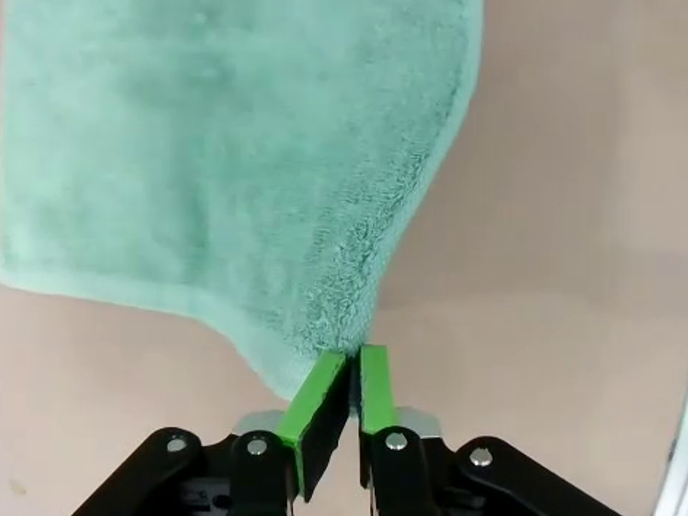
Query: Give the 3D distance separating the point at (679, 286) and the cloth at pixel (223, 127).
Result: 273 millimetres
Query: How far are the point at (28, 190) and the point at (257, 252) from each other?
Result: 170 millimetres
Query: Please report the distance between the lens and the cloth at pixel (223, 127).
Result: 281 millimetres
